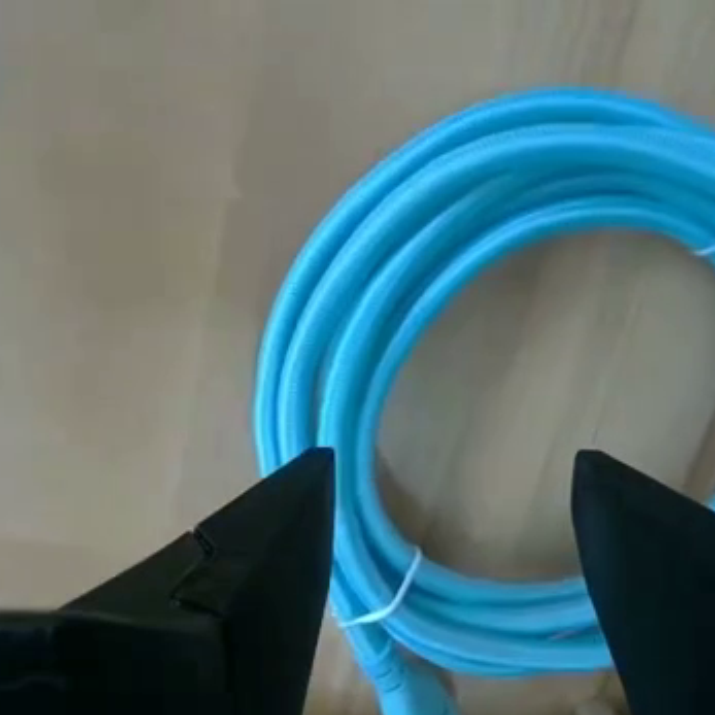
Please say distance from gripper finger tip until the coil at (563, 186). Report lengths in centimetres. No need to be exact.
6
